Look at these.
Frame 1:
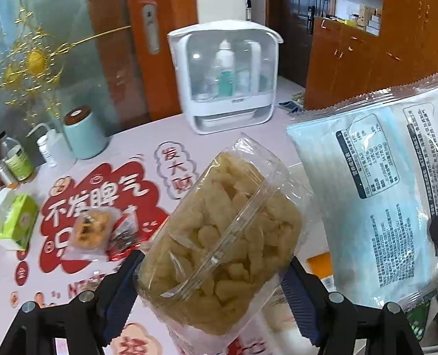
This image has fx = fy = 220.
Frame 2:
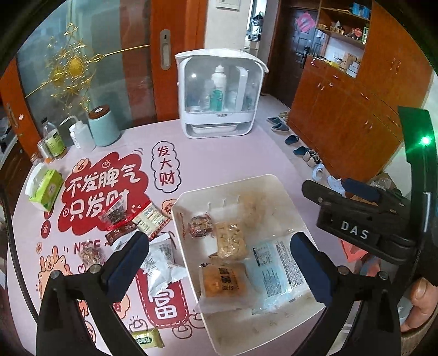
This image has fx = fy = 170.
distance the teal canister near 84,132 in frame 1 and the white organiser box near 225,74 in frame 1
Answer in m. About 0.407 m
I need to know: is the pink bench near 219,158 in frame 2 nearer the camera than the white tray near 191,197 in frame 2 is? No
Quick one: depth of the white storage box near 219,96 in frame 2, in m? About 0.484 m
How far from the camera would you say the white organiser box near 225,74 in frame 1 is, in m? About 0.522 m
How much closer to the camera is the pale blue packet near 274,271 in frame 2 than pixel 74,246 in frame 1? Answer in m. 0.051 m
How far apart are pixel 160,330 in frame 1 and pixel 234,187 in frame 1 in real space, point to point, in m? About 0.299 m
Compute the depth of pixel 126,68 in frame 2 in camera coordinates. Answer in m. About 0.441 m
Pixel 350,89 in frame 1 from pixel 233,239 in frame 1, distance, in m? About 2.008 m
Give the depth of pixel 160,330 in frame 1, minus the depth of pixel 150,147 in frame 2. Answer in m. -0.265 m
